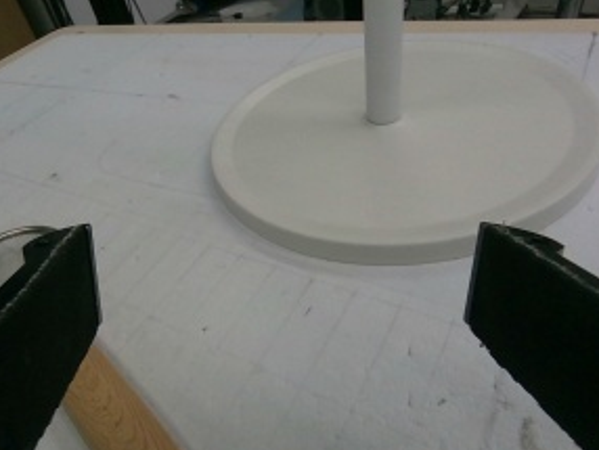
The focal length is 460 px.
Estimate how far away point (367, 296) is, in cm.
18.9
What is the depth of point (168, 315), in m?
0.206
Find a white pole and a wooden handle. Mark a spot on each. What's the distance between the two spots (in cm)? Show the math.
White pole: at (386, 78), depth ≈ 24.0 cm
Wooden handle: at (130, 444), depth ≈ 15.4 cm
Offset in the image plane ≈ 19.2 cm
Depth offset = 24.0 − 15.4 = 8.6 cm
Total distance = √(offset in the image plane² + depth offset²) = √(19.2² + 8.6²) = 21.0 cm
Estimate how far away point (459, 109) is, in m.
0.253
